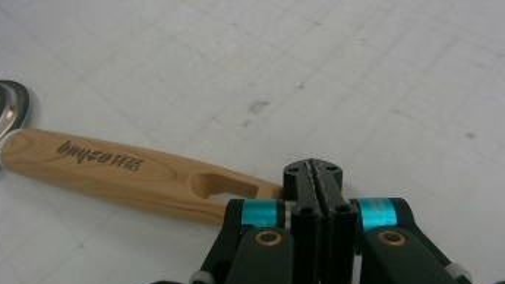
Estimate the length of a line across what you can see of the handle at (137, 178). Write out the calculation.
Actual size ≈ 2.2 cm
Endpoints: (131, 205), (145, 149)
Size in pixels = √((145 - 131)² + (205 - 149)²) = 58 px
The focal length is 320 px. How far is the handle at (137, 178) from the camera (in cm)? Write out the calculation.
Distance = focal length · actual size / size in pixels = 320 · 2.2 / 58 = 12.1 cm
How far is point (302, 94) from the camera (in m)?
0.137
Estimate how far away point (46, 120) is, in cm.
15.5
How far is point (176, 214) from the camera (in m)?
0.115
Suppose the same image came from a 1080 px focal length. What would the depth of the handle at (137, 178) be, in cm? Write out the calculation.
Distance = focal length · actual size / size in pixels = 1080 · 2.2 / 58 = 41.0 cm
